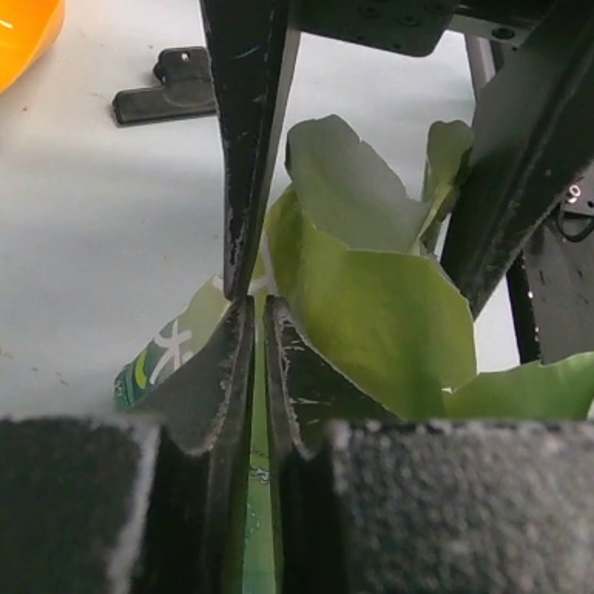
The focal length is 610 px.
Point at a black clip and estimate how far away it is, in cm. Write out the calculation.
Location: (184, 96)
Endpoints: (158, 59), (166, 118)
Size in the image = √((166 - 158)² + (118 - 59)²) = 60 px
Real size ≈ 3.9 cm
Distance from the camera = focal length · real size / size in the image = 610 · 3.9 / 60 = 39.6 cm
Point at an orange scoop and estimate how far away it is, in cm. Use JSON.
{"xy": [2, 16], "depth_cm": 36.6}
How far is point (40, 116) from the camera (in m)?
0.366
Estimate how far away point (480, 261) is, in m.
0.135
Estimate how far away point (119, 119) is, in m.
0.377
